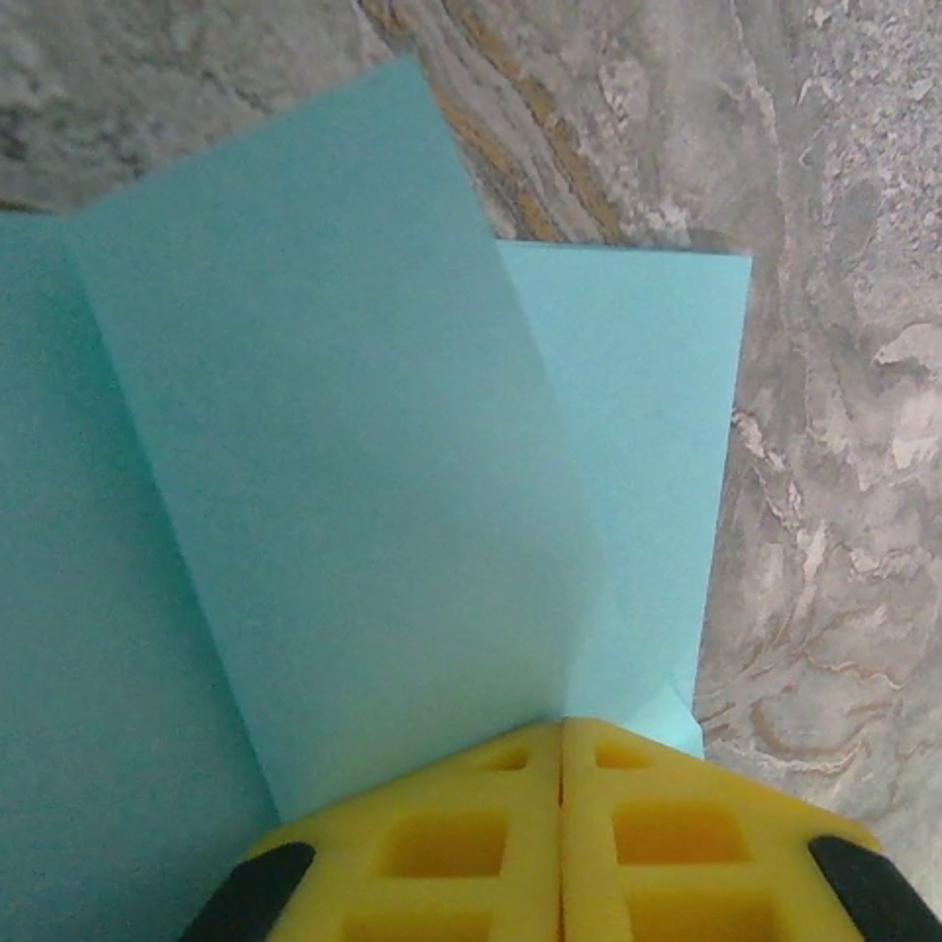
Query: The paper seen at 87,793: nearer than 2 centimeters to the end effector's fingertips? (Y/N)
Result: N
